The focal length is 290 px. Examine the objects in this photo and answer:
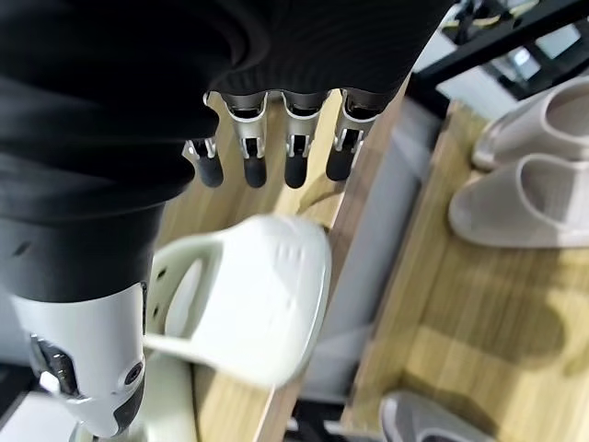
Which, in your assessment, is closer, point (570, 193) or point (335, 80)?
point (335, 80)

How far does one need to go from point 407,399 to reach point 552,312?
0.201 meters

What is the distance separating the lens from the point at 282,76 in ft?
0.247

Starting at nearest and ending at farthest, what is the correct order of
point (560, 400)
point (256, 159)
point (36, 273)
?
point (36, 273), point (256, 159), point (560, 400)

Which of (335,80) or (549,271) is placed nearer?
(335,80)

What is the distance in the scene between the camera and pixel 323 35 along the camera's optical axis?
0.062 m

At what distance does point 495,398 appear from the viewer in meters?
0.338

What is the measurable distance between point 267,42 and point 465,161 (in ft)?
1.531

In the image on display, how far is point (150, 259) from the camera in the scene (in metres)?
0.076

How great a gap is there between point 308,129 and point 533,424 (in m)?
0.394

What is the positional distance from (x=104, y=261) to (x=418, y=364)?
1.526 feet

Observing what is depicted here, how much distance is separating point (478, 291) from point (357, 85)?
408 millimetres

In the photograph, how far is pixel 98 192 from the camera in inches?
2.18

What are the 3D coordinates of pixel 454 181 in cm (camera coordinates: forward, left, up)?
(43.2, -25.6, 7.9)

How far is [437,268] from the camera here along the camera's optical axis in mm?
439

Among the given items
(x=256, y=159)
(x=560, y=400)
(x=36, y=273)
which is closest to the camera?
(x=36, y=273)

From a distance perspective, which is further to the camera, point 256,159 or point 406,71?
point 256,159

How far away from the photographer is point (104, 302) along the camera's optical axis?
0.070m

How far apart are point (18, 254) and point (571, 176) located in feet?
1.402

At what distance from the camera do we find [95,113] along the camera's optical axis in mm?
48

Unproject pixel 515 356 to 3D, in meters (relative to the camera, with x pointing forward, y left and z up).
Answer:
(0.335, -0.271, -0.140)

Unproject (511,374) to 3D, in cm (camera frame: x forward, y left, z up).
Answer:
(33.3, -26.4, -16.0)

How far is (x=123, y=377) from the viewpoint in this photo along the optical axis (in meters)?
0.083
